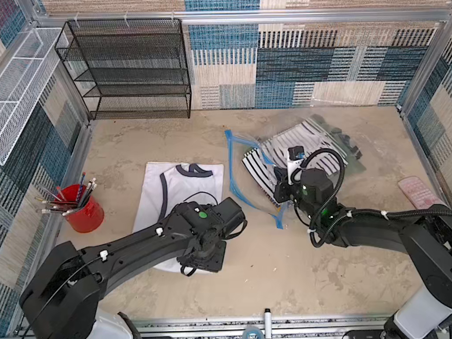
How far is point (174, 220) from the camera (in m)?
0.578
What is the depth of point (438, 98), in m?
1.078
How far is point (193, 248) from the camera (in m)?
0.588
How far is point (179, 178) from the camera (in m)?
1.020
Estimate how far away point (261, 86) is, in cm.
119.1
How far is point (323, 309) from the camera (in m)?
0.812
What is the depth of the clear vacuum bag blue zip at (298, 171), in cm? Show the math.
Real size ≈ 43.1 cm
Edges: (233, 183), (364, 159)
Size in the image = √((364 − 233)² + (183 − 159)²) = 133 px
Focal length ≈ 330 px
Depth = focal length × real size / size in the image = 330 × 43.1 / 133 = 106.9 cm
